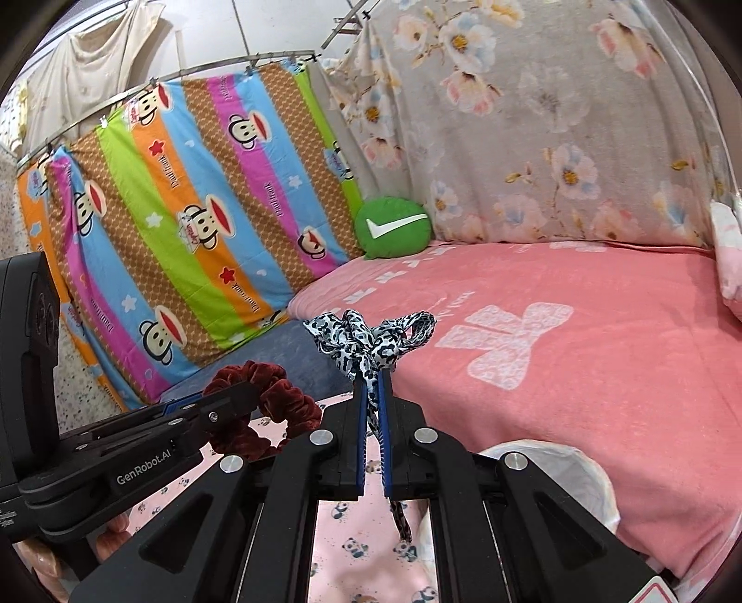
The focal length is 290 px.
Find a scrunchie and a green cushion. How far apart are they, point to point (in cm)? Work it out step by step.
Scrunchie: pixel (282, 402), depth ≈ 15.5 cm
Green cushion: pixel (385, 233), depth ≈ 123.8 cm
Offset in the image plane ≈ 41.3 cm
Depth offset = 123.8 − 15.5 = 108.3 cm
Distance = √(offset in the image plane² + depth offset²) = √(41.3² + 108.3²) = 115.9 cm
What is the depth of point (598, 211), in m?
0.605
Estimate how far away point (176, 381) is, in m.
0.919
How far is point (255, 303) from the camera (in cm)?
108.0
